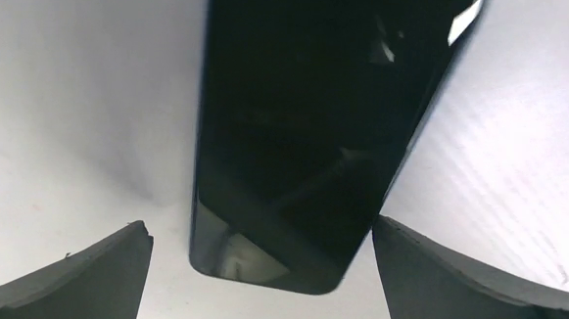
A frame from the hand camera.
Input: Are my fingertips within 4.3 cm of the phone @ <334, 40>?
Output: no
